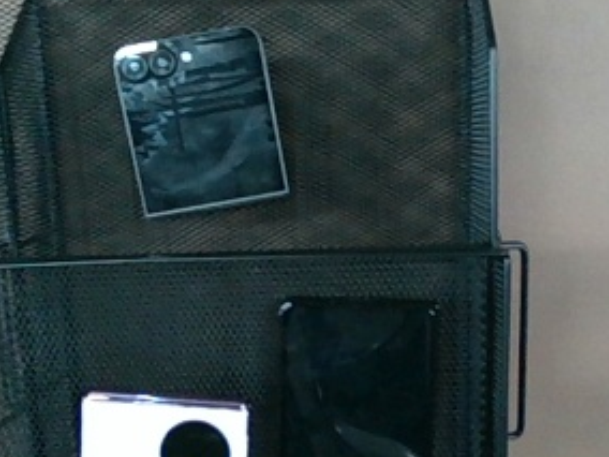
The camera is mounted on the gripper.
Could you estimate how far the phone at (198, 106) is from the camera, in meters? About 0.401 m.
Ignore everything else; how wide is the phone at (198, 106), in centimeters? About 7.2 cm.
